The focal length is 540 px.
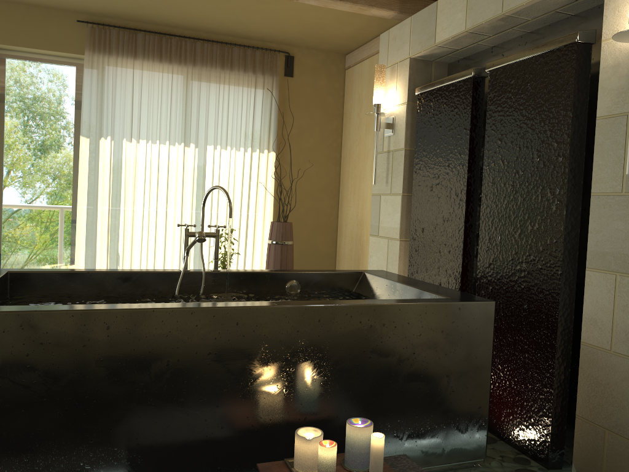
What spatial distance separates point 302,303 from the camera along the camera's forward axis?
83.0 inches

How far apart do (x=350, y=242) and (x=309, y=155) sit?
0.96m

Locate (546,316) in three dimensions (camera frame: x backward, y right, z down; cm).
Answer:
(-247, 105, 40)

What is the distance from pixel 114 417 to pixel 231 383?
0.41m

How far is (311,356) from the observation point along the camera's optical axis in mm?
2094

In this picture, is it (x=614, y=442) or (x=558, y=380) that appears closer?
(x=614, y=442)

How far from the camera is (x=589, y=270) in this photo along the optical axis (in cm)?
224

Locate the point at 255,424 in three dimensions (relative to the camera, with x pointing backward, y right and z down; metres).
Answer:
(-2.03, -0.22, 0.73)

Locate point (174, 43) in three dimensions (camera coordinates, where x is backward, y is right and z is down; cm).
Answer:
(-487, -126, -164)

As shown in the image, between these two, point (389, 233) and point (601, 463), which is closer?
point (601, 463)

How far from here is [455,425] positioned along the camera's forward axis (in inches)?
92.3

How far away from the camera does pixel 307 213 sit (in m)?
5.44

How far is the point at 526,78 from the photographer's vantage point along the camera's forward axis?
104 inches

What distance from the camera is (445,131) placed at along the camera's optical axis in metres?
3.27

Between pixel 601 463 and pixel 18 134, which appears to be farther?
pixel 18 134

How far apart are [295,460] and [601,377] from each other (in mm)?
1265

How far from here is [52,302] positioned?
96.5 inches

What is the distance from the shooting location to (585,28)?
8.78 ft

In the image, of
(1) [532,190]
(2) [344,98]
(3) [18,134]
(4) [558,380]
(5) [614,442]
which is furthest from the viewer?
(2) [344,98]

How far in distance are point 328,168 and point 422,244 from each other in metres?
2.21

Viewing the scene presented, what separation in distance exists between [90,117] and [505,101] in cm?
347

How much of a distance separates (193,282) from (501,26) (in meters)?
2.16

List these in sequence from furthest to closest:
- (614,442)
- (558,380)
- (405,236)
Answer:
(405,236)
(558,380)
(614,442)
